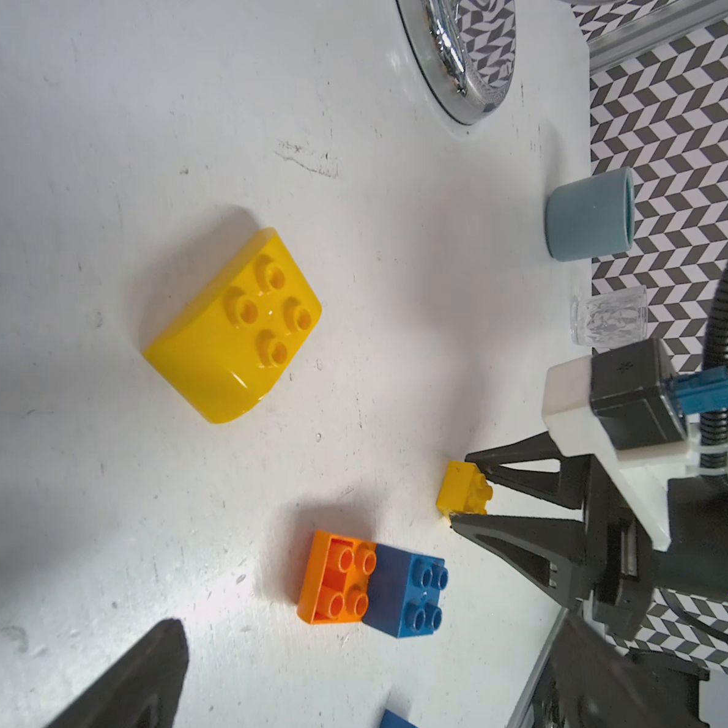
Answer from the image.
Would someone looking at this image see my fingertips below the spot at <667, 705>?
No.
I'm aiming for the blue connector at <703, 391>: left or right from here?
Right, judging by the image.
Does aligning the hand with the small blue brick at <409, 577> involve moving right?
Yes
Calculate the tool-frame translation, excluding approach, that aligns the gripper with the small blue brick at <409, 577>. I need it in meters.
Move the gripper 0.028 meters right and 0.058 meters down.
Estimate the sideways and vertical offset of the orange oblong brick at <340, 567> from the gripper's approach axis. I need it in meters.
Move 0.001 meters left and 0.048 meters down.
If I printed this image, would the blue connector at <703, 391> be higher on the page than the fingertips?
Yes.
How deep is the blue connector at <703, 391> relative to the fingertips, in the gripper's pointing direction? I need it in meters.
0.075 meters.
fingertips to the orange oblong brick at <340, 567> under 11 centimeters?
Yes
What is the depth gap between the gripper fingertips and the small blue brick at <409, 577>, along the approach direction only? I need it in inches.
Roughly 2.4 inches.
